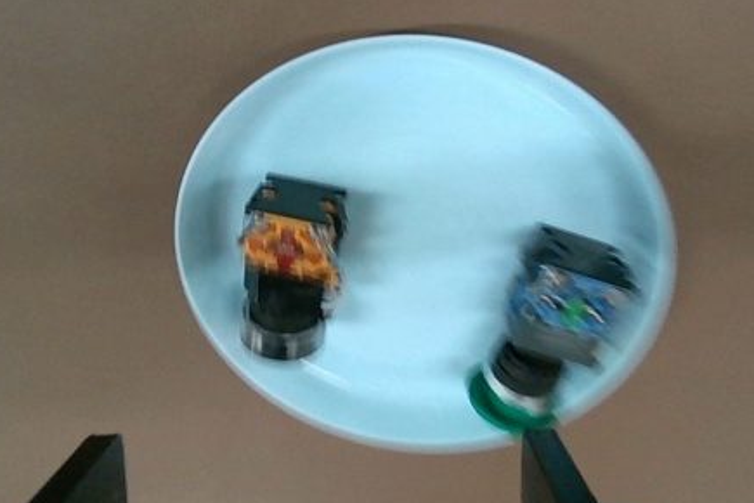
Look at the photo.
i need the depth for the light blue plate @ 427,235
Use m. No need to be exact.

0.26

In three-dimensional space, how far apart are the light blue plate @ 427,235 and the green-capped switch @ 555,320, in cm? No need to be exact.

6

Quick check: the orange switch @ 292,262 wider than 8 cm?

Nope

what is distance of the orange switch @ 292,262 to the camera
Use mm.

240

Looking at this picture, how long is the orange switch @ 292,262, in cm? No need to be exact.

7

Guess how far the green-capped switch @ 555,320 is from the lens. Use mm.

238

